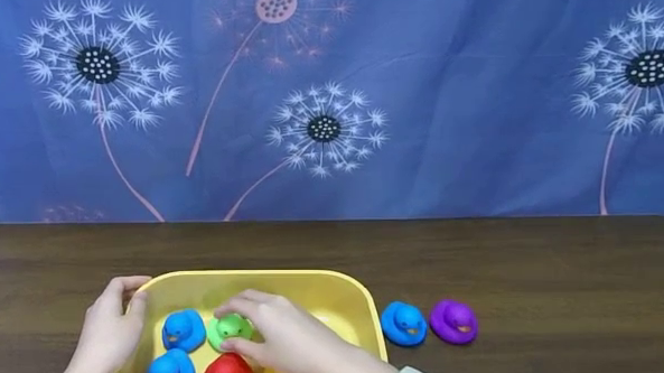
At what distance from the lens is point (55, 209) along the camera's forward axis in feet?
2.290

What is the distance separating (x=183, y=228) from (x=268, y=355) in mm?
324

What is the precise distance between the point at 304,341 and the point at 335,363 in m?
0.031

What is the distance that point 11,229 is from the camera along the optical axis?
70.1cm

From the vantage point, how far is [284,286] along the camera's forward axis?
59.0 cm

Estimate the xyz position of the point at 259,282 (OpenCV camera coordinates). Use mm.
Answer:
(-82, 119, 587)

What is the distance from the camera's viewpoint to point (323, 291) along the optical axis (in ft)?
1.915

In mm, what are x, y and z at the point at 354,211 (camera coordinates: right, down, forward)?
(30, 39, 754)

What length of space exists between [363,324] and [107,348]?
0.850 feet

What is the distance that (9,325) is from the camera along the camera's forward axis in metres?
0.542

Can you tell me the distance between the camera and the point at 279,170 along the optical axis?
0.683 m

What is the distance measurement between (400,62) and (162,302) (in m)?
0.393

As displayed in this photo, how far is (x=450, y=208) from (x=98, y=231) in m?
0.503

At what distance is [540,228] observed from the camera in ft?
2.597

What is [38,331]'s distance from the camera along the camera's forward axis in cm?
54.2

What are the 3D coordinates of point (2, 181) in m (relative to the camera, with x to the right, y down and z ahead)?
(-0.444, -0.006, 0.644)

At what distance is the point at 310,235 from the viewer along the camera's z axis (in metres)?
0.733

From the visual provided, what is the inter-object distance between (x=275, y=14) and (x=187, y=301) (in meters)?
0.355
